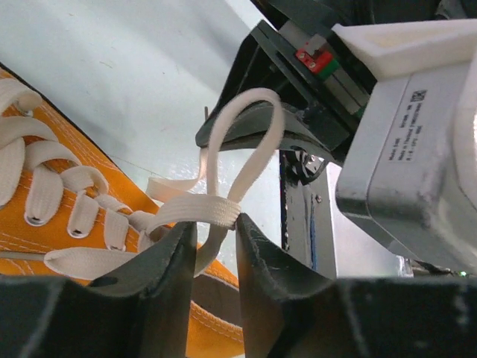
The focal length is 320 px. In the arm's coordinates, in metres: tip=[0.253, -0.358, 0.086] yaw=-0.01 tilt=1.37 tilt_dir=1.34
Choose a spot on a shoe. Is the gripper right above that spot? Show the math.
Shoe: at (12, 209)
Going straight down, the gripper lands at: (117, 242)
Offset right in the image ≈ -0.072 m
Offset up in the image ≈ -0.005 m (measured in the arm's xy plane; from this camera angle, the point appears above the landing spot)
Image right, in the arm's axes = (cos(yaw), sin(yaw)) = (cos(-0.01), sin(-0.01)) = (1.000, -0.010)
Image up, in the arm's axes = (-sin(yaw), cos(yaw)) = (0.010, 1.000)
Move = offset right × image right + offset up × image up = -0.072 × (1.000, -0.010) + (-0.005) × (0.010, 1.000) = (-0.072, -0.004) m
New position = tip + move = (0.253, -0.358) + (-0.072, -0.004) = (0.181, -0.362) m
Length of the move = √((-0.072)² + (-0.004)²) = 0.072 m
Lined up (within 0.02 m)? 0.072 ≥ 0.02, so no
